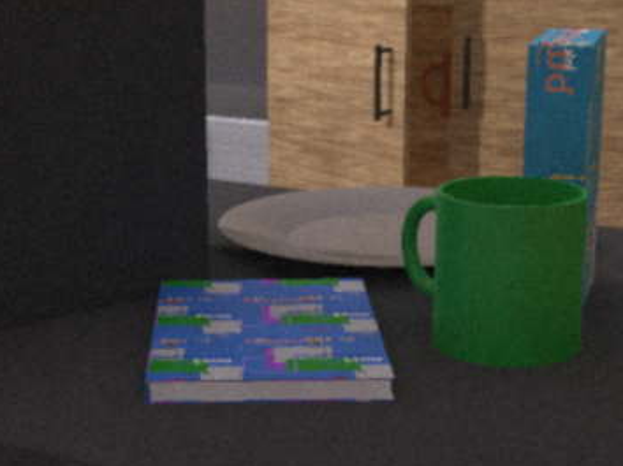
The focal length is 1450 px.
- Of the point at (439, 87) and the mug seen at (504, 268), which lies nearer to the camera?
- The mug seen at (504, 268).
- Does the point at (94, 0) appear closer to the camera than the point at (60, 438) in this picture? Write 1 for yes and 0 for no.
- 0
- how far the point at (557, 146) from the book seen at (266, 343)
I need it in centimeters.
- 22.1 centimetres.
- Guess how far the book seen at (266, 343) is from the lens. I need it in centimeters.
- 82.5 centimetres.
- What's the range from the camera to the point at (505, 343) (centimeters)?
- 82.5 centimetres.
